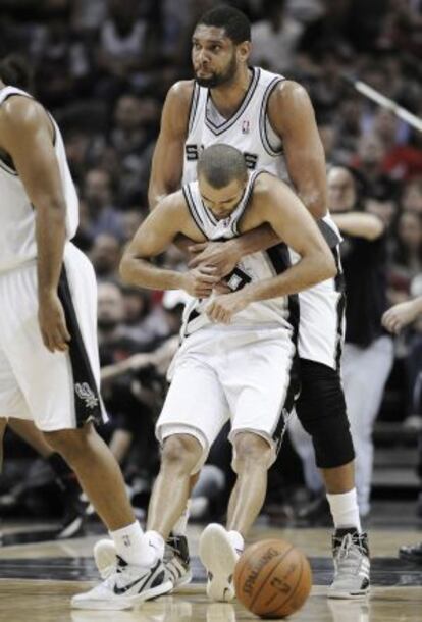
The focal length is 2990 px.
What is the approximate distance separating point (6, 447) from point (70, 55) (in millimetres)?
9972

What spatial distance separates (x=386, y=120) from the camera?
26.2m

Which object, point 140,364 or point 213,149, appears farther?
point 140,364

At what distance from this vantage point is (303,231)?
36.7 ft

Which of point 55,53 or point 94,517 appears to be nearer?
point 94,517

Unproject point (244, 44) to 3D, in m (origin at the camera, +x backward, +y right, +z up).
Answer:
(-11.80, 0.13, 1.05)

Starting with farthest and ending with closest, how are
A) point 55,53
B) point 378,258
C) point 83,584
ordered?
point 55,53
point 378,258
point 83,584

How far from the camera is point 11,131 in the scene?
10.0 meters

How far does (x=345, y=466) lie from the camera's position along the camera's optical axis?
1184cm

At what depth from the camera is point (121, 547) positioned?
1074 centimetres

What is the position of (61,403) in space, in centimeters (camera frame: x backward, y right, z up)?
(-1020, -51, -31)

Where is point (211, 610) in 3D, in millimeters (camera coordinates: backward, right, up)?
(-10625, 2, -1062)

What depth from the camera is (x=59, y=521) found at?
1994 cm

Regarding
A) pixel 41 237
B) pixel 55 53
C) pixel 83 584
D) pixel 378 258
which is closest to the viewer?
pixel 41 237

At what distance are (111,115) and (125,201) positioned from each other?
2.93 meters

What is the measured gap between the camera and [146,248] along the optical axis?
1177 centimetres

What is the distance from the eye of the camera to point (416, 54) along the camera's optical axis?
29125 millimetres

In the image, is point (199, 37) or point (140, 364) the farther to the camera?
point (140, 364)

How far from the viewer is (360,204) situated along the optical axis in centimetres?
1787

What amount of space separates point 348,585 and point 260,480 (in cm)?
67

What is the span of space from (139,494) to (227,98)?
8.13 meters

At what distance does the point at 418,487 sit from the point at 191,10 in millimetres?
9752

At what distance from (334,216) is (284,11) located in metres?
13.4
